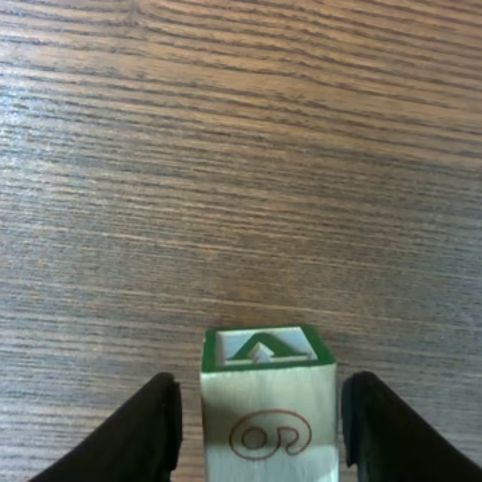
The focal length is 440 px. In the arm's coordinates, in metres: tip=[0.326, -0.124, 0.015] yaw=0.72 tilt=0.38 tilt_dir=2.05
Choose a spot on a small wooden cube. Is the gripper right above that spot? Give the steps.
Small wooden cube: at (269, 366)
Where the gripper would land: (264, 395)
Error right in the picture ≈ 0.001 m
Error up in the picture ≈ 0.007 m
Picture right, in the arm's axes = (cos(yaw), sin(yaw)) = (cos(0.72), sin(0.72)) = (0.752, 0.659)
Picture up, in the arm's axes = (-sin(yaw), cos(yaw)) = (-0.659, 0.752)
Move = error right × picture right + error up × picture up = 0.001 × (0.752, 0.659) + 0.007 × (-0.659, 0.752) = (-0.004, 0.006) m
Target = tip + move = (0.326, -0.124) + (-0.004, 0.006) = (0.322, -0.118) m
Length of the move = √((-0.004)² + 0.006²) = 0.007 m
Lined up (within 0.02 m)? 0.007 < 0.02, so yes
